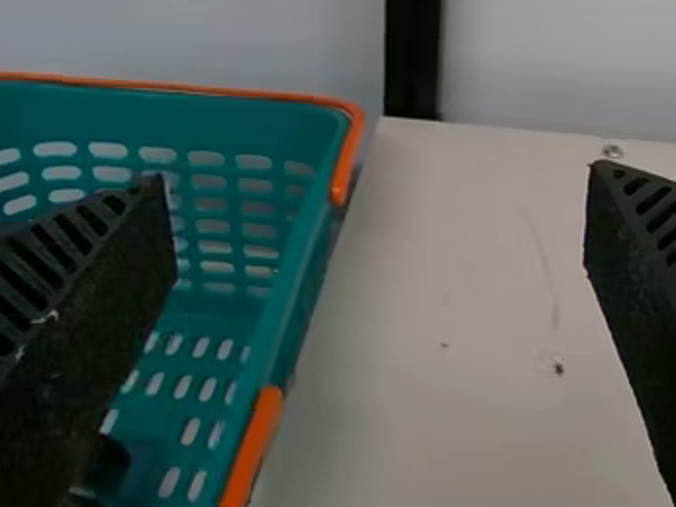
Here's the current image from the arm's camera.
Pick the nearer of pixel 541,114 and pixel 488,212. pixel 488,212
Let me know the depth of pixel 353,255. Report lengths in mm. 461
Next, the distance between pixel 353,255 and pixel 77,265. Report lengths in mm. 355
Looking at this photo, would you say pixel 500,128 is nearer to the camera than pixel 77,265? Nope.
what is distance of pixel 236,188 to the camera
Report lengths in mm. 547
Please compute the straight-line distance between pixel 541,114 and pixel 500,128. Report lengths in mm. 51
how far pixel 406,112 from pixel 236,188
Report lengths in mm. 139
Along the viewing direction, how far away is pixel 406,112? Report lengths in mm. 572
